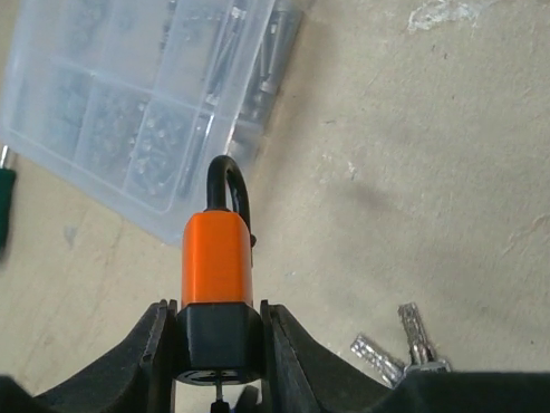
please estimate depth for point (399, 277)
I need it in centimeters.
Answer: Around 21.7cm.
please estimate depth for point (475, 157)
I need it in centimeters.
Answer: Around 20.3cm.
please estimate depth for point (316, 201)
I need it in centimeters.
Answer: Around 23.9cm.
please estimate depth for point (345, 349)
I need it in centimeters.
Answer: Around 22.8cm.
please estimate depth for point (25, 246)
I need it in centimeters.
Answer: Around 37.9cm.
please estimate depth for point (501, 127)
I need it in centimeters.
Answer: Around 19.8cm.
